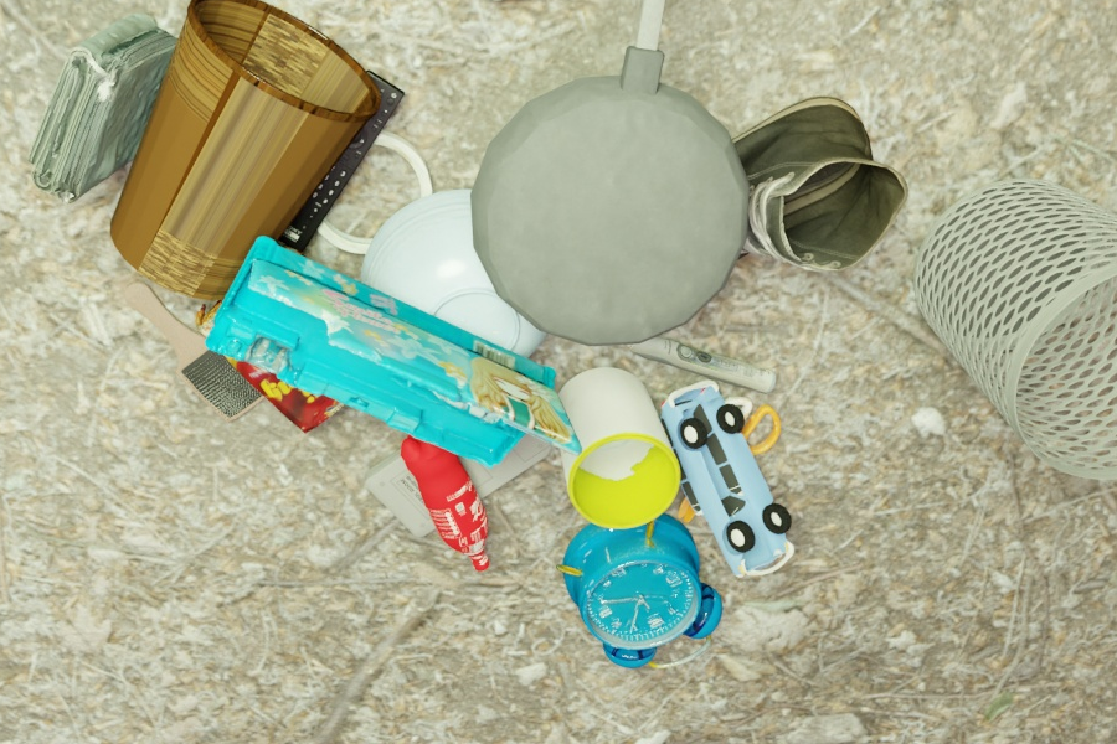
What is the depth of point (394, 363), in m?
0.70
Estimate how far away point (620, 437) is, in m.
0.83
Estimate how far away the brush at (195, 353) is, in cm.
86.8
